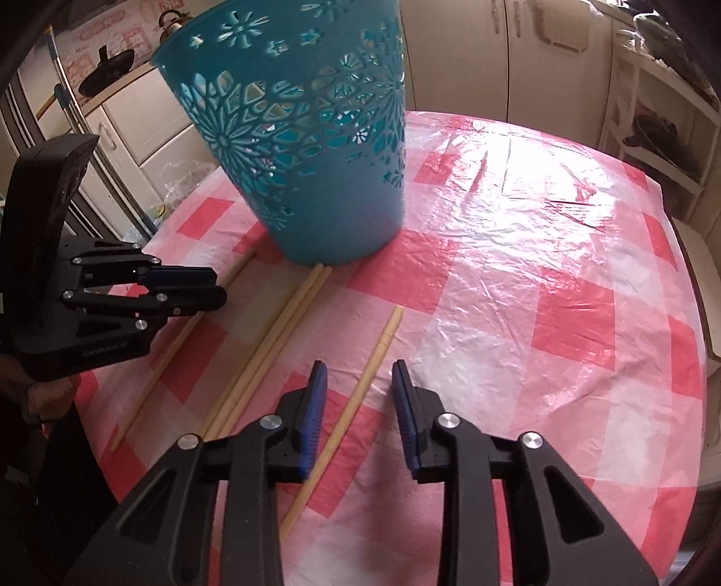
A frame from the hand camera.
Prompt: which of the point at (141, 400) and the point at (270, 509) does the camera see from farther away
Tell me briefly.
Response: The point at (141, 400) is farther.

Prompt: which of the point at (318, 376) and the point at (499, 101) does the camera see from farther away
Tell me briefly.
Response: The point at (499, 101) is farther.

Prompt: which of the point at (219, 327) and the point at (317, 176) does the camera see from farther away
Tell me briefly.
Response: The point at (219, 327) is farther.

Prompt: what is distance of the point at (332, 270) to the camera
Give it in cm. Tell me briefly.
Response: It's 17.3 centimeters away.

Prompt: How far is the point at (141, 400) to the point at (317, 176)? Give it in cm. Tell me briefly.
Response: The distance is about 19.1 centimeters.

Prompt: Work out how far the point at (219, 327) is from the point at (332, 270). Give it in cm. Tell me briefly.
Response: Around 8.4 centimeters.

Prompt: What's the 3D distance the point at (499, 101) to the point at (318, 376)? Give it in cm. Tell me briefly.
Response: Roughly 108.7 centimeters.

